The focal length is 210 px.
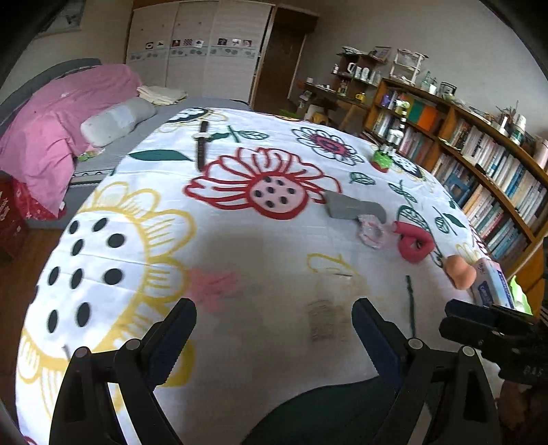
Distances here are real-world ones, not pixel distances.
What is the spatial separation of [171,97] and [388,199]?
2.199 meters

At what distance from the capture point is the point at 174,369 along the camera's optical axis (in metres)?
0.107

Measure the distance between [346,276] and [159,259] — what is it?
0.167 m

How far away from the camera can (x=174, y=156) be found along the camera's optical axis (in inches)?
10.15

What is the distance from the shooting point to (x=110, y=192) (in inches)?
7.48

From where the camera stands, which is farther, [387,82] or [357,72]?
[357,72]

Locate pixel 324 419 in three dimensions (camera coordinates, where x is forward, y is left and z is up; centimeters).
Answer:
(10.3, -3.4, -12.2)

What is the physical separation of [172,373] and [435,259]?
33.4 cm

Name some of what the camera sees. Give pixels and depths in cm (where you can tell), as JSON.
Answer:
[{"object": "flowered quilt", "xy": [240, 267], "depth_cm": 17.0}, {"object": "crumpled clear wrap", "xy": [372, 233]}, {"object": "tissue pack", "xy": [493, 284]}, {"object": "looped red foam tube", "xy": [414, 243]}, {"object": "peach sponge", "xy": [461, 272]}, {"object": "watch", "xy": [203, 144], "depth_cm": 26.4}]

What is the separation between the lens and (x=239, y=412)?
99mm

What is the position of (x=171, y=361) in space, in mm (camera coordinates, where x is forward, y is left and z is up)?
(75, 46, -54)

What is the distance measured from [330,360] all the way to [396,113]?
1.683 metres

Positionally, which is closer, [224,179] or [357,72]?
[224,179]

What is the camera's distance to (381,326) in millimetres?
82

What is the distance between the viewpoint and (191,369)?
0.361 feet

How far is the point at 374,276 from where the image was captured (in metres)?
0.196

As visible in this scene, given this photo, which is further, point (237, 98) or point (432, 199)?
point (237, 98)

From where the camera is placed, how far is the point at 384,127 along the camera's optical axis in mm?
1380
